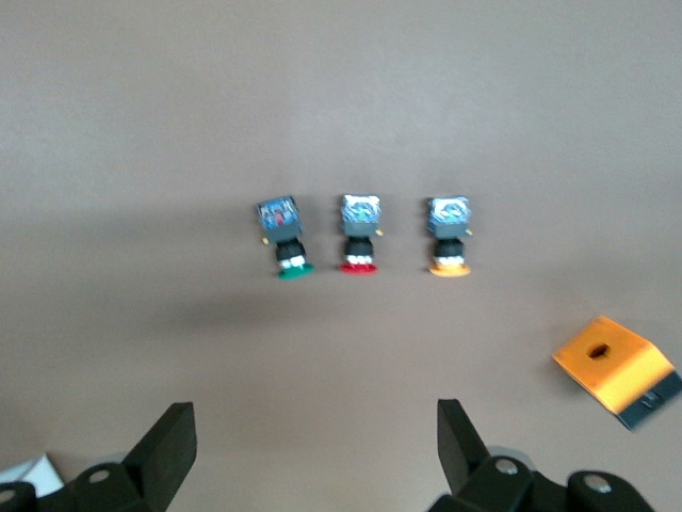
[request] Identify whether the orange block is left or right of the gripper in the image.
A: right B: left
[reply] A
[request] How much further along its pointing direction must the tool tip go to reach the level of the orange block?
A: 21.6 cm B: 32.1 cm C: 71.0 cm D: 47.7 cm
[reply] A
